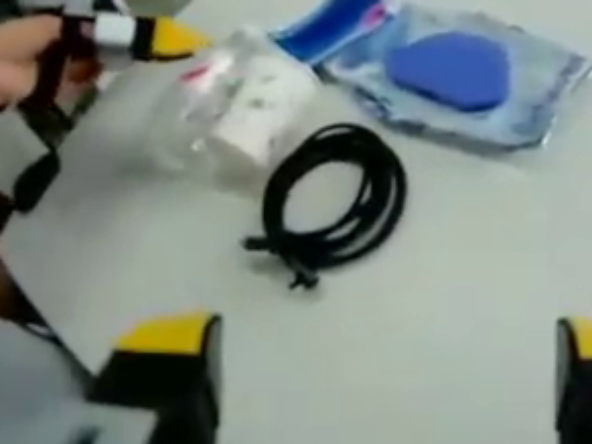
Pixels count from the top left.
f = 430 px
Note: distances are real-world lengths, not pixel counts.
[INFO] distance pixel x=461, y=61 to pixel x=232, y=331: 10.1 inches.
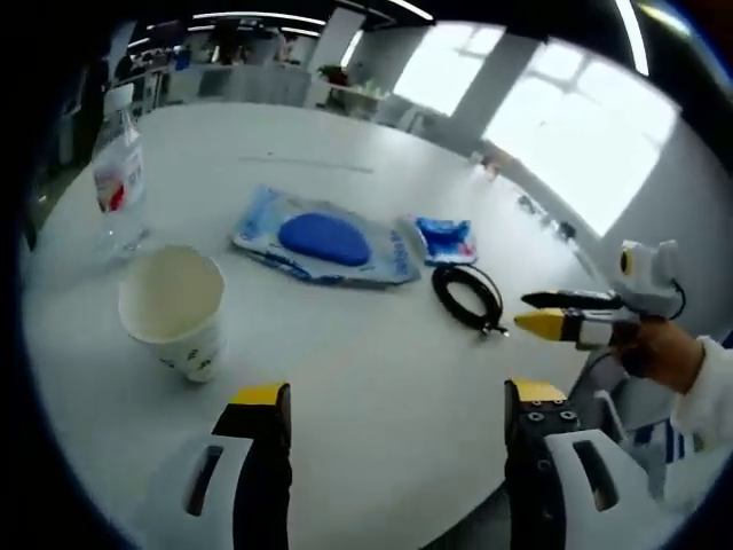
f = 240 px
[INFO] distance pixel x=384, y=207 to pixel x=332, y=103: 156.5 inches.
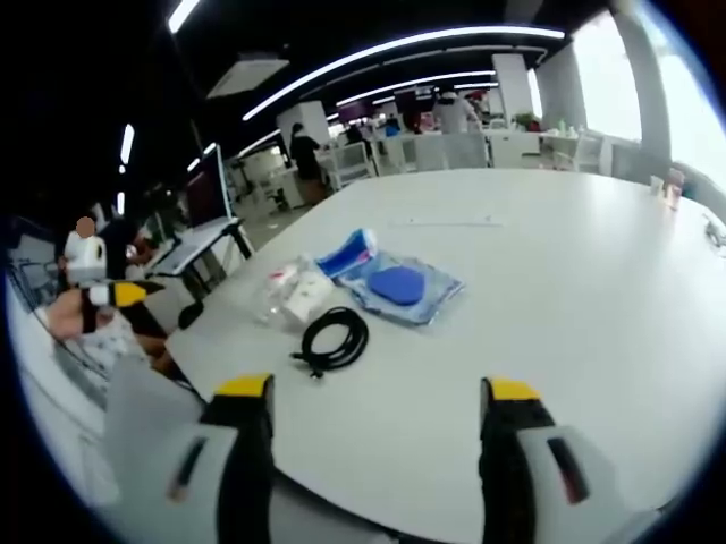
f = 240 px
[INFO] distance pixel x=179, y=300 to pixel x=429, y=205: 71.2 inches.
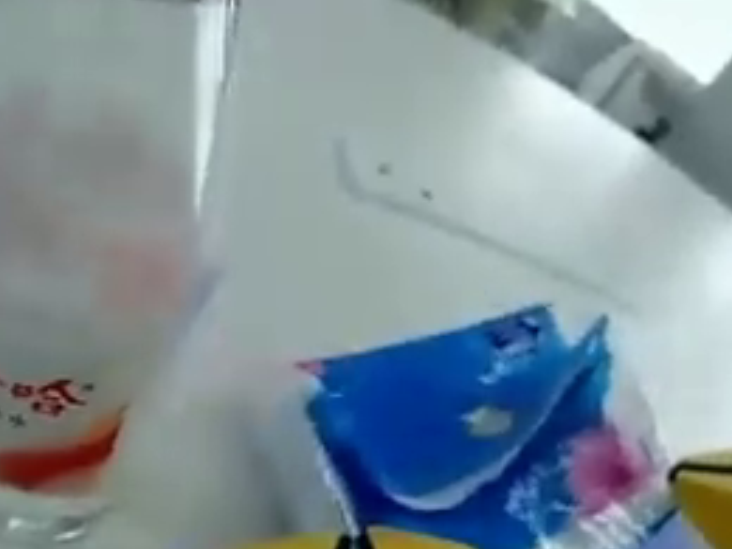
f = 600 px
[INFO] distance the blue plastic packet @ x=491, y=446 to pixel x=218, y=350: 4.4 inches.
